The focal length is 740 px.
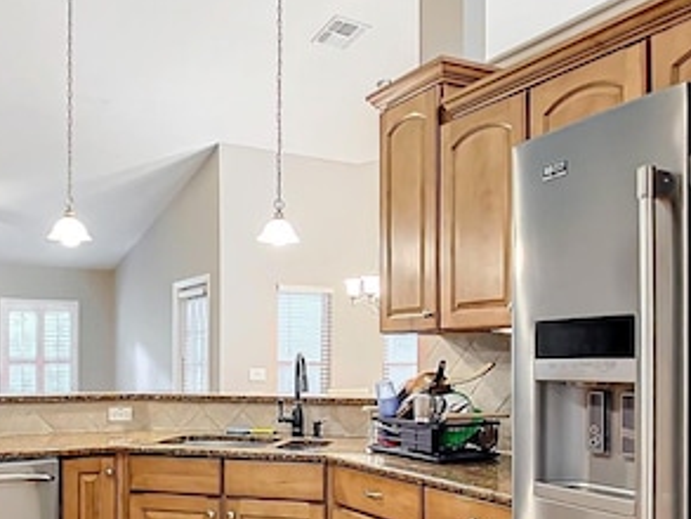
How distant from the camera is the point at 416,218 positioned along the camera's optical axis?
9.59 ft

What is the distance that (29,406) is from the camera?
342 cm

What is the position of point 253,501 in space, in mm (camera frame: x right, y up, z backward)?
(-372, -974, -2866)

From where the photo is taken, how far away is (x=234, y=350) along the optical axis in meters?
6.27

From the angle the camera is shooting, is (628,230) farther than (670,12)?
No

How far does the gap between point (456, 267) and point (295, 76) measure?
3.31 m

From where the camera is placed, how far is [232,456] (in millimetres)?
2900

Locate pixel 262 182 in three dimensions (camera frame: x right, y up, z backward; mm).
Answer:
(-746, 647, -6615)

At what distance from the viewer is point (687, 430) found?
4.42 ft

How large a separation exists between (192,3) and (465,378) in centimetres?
300

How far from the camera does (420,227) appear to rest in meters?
2.90

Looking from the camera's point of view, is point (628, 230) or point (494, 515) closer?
point (628, 230)

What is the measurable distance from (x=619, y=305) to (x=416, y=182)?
58.4 inches

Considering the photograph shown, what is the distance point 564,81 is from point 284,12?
9.56 feet

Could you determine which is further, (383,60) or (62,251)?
(62,251)

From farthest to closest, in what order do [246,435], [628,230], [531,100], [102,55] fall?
1. [102,55]
2. [246,435]
3. [531,100]
4. [628,230]

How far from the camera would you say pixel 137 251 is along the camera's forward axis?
334 inches

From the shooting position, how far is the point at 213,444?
318cm

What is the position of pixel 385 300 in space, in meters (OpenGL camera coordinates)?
(0.15, -0.18, -3.07)

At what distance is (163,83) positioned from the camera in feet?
17.9

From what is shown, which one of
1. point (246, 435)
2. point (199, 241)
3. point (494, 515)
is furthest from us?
point (199, 241)

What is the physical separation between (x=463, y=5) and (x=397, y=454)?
187 cm

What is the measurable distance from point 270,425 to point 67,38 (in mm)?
2943
